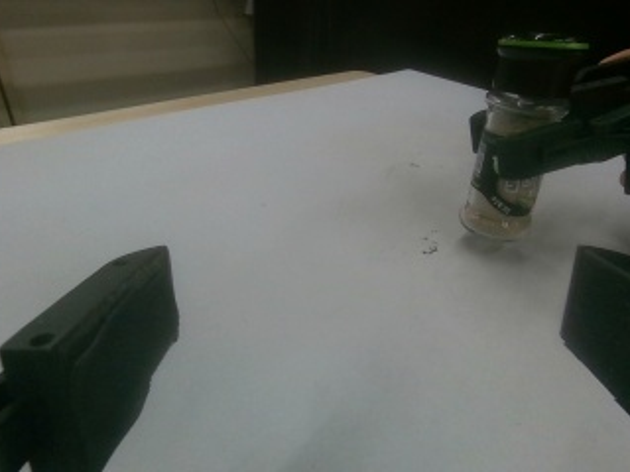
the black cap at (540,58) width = 4 cm
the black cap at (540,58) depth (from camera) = 20 cm
